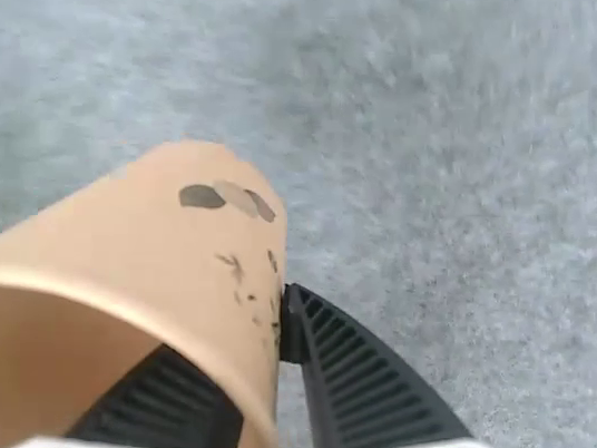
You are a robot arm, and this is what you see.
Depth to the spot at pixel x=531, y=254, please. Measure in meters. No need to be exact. 0.27 m
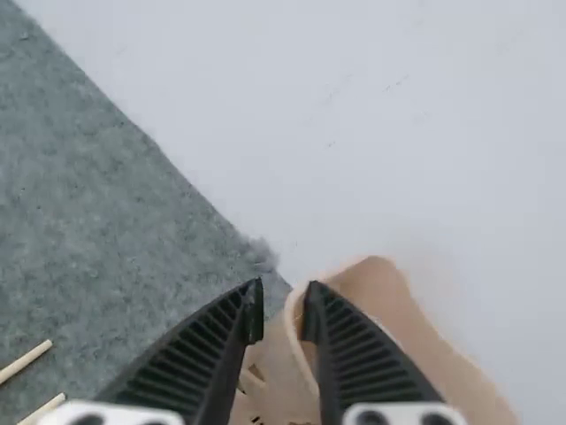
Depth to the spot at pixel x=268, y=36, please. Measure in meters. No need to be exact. 0.24 m
